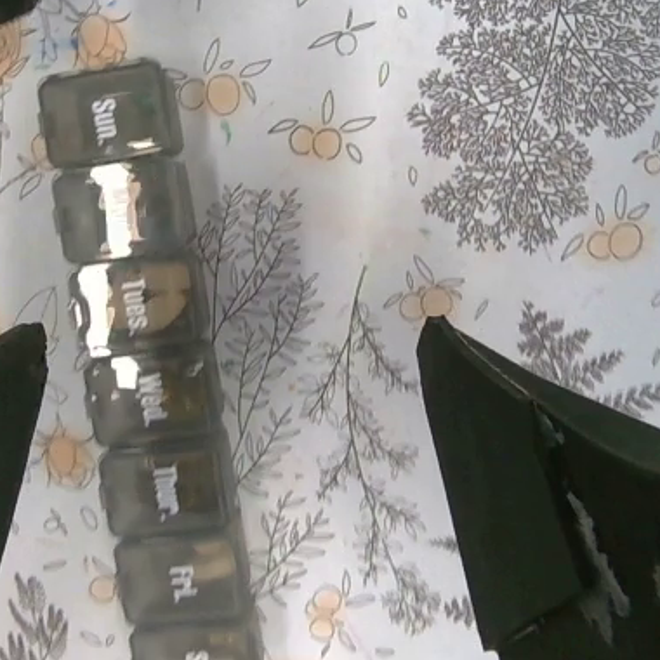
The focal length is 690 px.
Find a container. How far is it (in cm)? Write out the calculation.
Location: (138, 349)
Edge pixels: (84, 378), (215, 358)
Size in the image = √((215 − 84)² + (378 − 358)²) = 133 px
Actual size ≈ 4.0 cm
Distance = focal length × actual size ÷ size in the image = 690 × 4.0 ÷ 133 = 20.8 cm
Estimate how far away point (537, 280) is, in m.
0.211
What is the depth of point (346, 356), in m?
0.219
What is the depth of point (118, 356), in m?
0.203
